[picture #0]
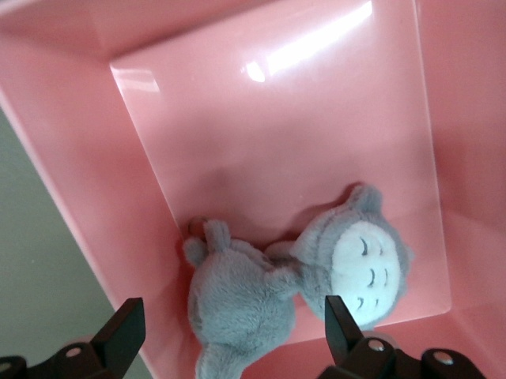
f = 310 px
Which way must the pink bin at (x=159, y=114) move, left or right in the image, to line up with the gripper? right
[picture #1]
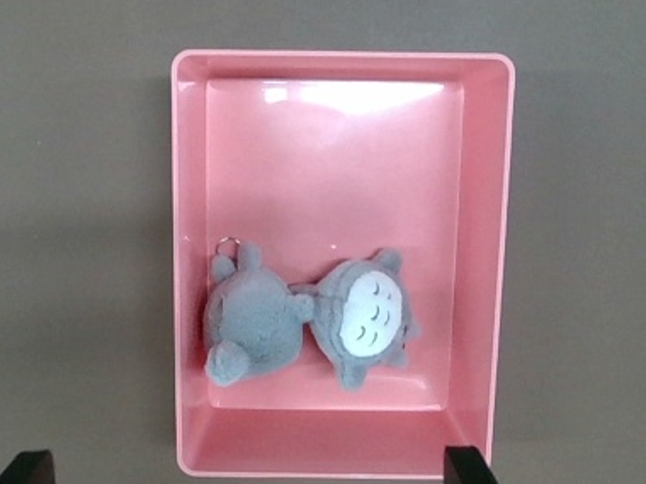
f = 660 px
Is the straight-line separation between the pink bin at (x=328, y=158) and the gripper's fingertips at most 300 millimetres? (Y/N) N
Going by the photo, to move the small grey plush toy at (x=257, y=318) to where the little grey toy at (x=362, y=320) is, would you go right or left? right
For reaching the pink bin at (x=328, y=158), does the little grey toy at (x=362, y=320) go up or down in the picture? up
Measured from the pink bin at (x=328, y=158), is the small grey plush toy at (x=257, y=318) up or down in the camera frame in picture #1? down
